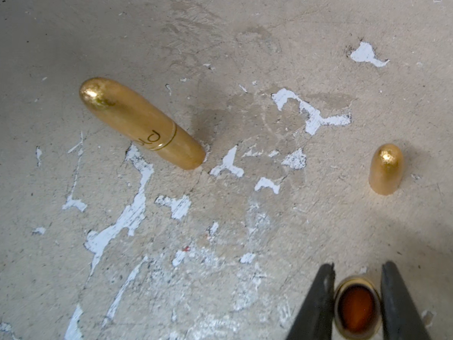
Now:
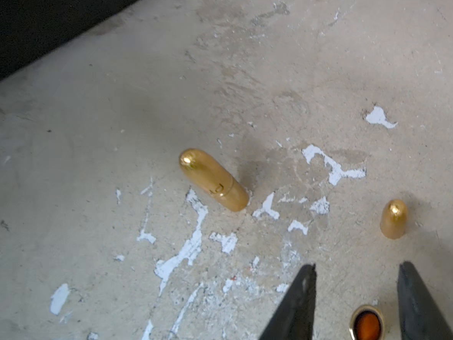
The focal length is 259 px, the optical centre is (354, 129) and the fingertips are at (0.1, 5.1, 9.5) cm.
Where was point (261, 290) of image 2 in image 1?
[221, 262]
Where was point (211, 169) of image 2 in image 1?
[138, 112]
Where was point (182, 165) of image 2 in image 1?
[85, 102]
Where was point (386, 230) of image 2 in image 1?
[376, 185]
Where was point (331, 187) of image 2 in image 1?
[308, 137]
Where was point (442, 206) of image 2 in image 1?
[443, 155]
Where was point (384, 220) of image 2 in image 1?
[374, 173]
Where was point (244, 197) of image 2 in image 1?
[198, 151]
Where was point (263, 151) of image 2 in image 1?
[224, 97]
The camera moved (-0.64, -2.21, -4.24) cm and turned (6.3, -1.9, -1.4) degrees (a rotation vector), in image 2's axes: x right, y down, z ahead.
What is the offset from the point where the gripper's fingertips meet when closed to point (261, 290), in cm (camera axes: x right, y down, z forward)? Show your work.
Same point in image 1: (221, 262)
Lens distortion: small
Without the rotation = (221, 262) rotated by (-6.3, 1.9, 1.4) degrees = (220, 294)
Shift in x = 220 − 261 = -41 px
Pixels from centre = 220 − 354 = -134 px
Depth = (focal length × move right − pixels from centre × move ahead) ÷ shift = (259 × (-0.64) − (-134) × (-4.24)) ÷ (-41) = (-165.76 − 568.16) ÷ (-41) = -733.92 ÷ (-41) = 17.9 cm
Right of the camera ≈ -6.5 cm
Down from the camera ≈ 10.4 cm
From the fingertips = (right, down, depth) − fingertips = (-6.5, 10.4, 17.9) − (0.1, 5.1, 9.5) = (-6.6, 5.3, 8.4) cm
Would the fingertips close on that exact spot? no
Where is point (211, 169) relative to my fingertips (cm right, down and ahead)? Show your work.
Same point in image 1: (138, 112)
Lens distortion: small
Without the rotation = (138, 112) rotated by (-6.3, 1.9, 1.4) degrees = (153, 136)
Shift in x = 153 − 211 = -58 px
Pixels from centre = 153 − 354 = -201 px
Depth = (focal length × move right − pixels from centre × move ahead) ÷ shift = (259 × (-0.64) − (-201) × (-4.24)) ÷ (-58) = (-165.76 − 852.24) ÷ (-58) = -1018 ÷ (-58) = 17.6 cm
Right of the camera ≈ -9.8 cm
Down from the camera ≈ 2.5 cm
From the fingertips = (right, down, depth) − fingertips = (-9.8, 2.5, 17.6) − (0.1, 5.1, 9.5) = (-9.9, -2.6, 8.1) cm
Would the fingertips close on that exact spot? no
